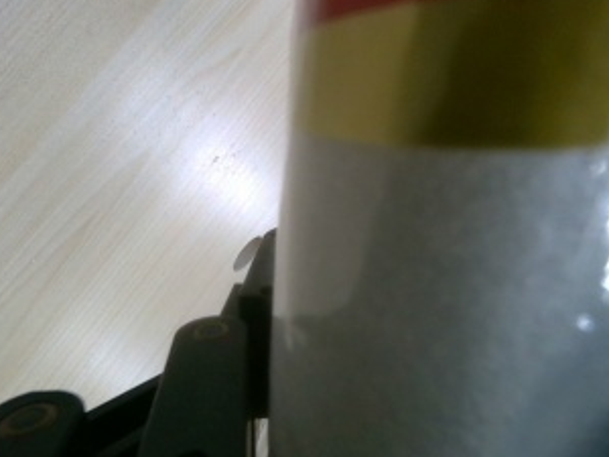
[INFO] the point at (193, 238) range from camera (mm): 415
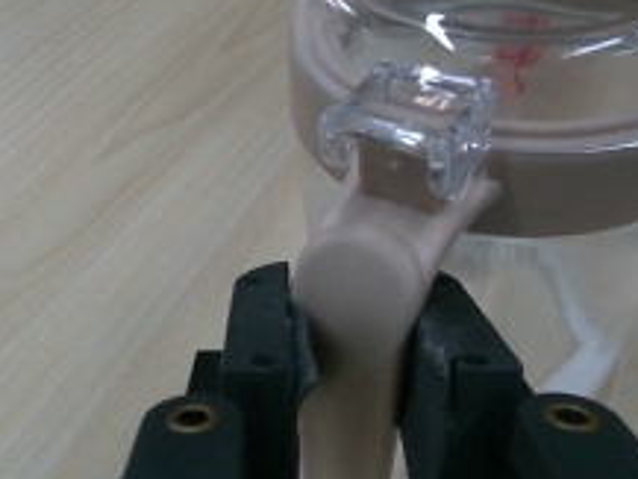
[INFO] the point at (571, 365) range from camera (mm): 165
